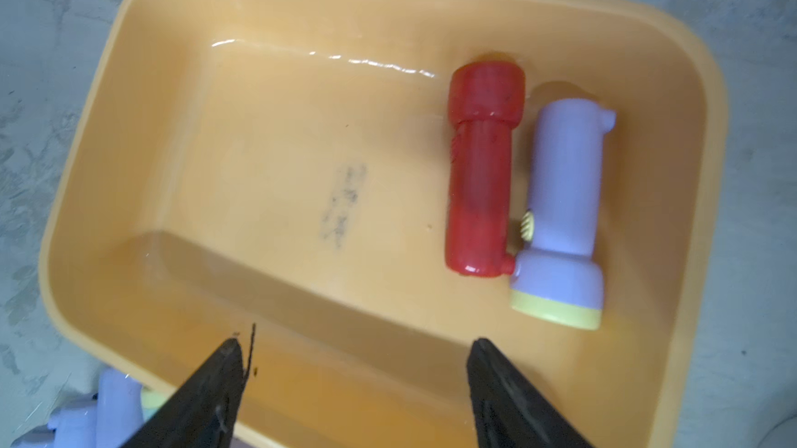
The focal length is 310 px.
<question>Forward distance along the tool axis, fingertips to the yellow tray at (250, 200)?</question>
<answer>160 mm more.</answer>
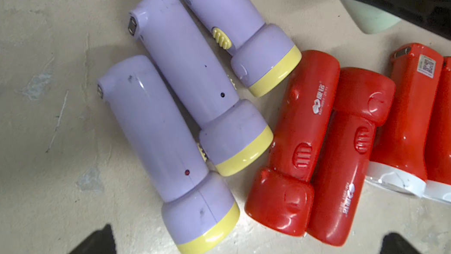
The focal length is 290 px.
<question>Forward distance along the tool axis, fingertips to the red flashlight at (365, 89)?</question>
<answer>125 mm more.</answer>
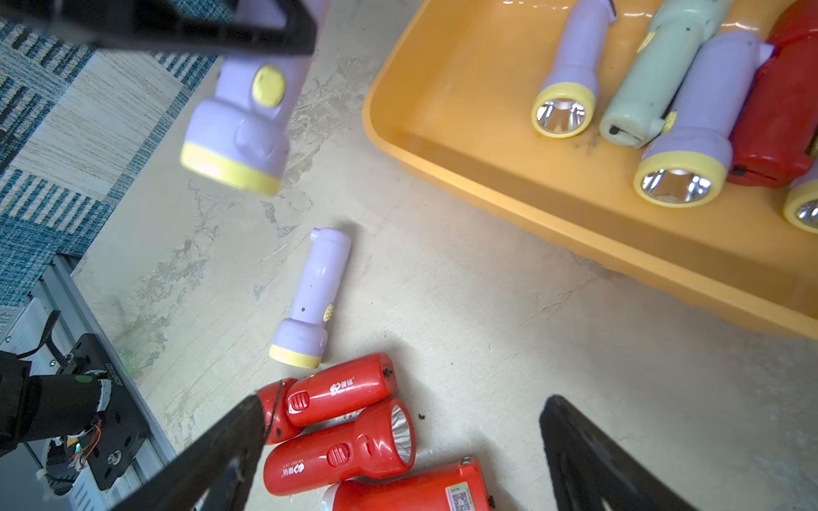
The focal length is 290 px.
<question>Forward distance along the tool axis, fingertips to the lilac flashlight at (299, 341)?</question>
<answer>127 mm more.</answer>
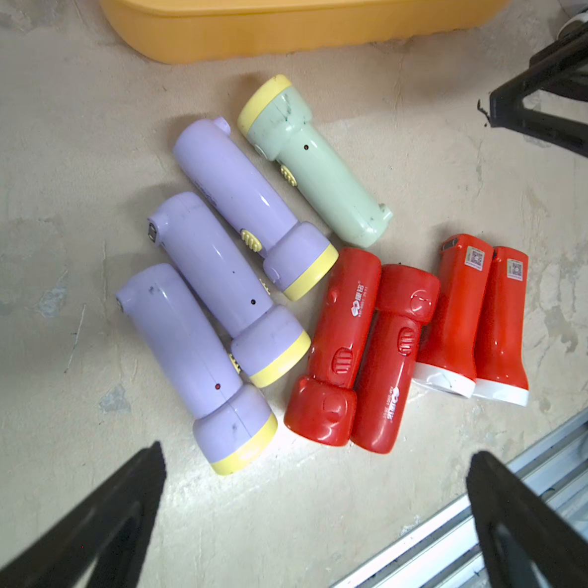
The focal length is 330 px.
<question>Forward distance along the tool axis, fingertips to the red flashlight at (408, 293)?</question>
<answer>137 mm more.</answer>
